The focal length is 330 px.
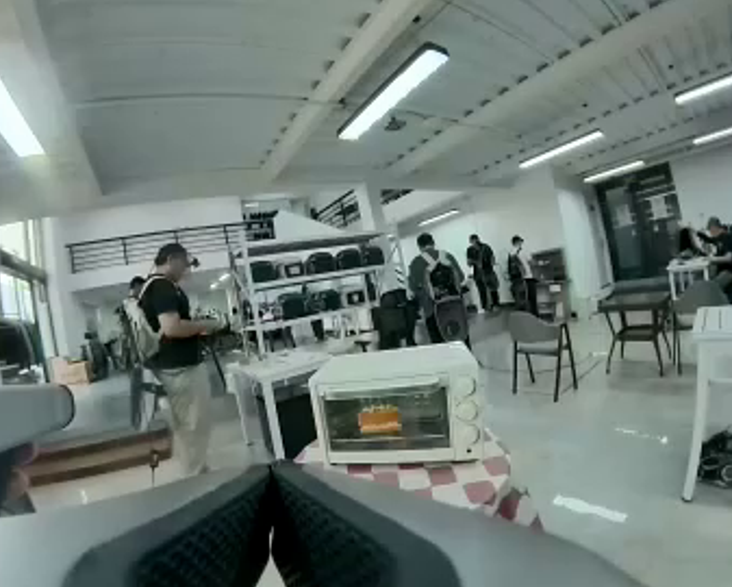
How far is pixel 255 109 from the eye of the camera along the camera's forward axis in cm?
246.5

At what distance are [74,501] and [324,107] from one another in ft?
12.15

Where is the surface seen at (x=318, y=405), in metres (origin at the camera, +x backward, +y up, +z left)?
(-0.825, -0.294, 0.117)

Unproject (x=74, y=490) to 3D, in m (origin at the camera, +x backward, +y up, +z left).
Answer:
(-1.679, -1.623, 2.214)

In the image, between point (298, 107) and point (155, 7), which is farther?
point (298, 107)

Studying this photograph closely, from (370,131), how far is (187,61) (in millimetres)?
2175

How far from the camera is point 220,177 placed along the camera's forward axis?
3.38m

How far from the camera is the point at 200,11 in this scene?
132.9 centimetres

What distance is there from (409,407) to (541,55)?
10.816 ft

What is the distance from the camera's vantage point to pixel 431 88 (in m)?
2.85

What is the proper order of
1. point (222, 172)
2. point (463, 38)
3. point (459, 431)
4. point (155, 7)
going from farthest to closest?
point (222, 172) > point (463, 38) > point (155, 7) > point (459, 431)

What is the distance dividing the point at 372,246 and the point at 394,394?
10.706 ft

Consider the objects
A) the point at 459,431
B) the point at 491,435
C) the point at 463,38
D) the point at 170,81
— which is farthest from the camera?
the point at 463,38

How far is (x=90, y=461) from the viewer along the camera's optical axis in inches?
77.97

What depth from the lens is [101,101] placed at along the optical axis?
5.284 ft

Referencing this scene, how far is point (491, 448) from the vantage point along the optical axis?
2.816 ft

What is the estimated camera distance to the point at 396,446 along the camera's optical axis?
82.0 cm

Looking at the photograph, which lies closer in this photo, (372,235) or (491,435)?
(491,435)

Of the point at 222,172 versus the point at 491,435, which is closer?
the point at 491,435

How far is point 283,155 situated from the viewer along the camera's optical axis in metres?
3.15

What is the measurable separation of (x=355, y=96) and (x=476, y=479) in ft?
9.69

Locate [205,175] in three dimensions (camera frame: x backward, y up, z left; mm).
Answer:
(-3274, 1379, 1764)

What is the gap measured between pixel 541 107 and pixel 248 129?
3329mm
